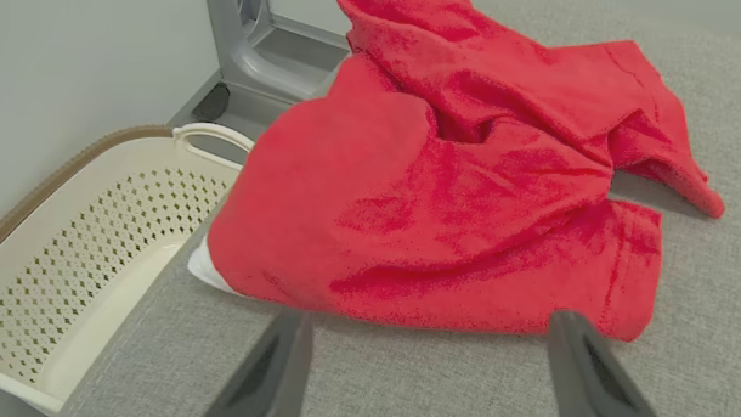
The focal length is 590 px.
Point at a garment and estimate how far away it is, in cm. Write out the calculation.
Location: (422, 213)
Edge pixels: (286, 112), (659, 252)
Span in the image = sqrt((659 - 286)^2 + (252 - 112)^2) = 398 px
Real span: about 17.7 cm
Distance = focal length * real span / span in the image = 590 * 17.7 / 398 = 26.2 cm
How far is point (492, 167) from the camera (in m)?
0.253
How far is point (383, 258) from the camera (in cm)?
23.0
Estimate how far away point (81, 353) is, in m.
0.570
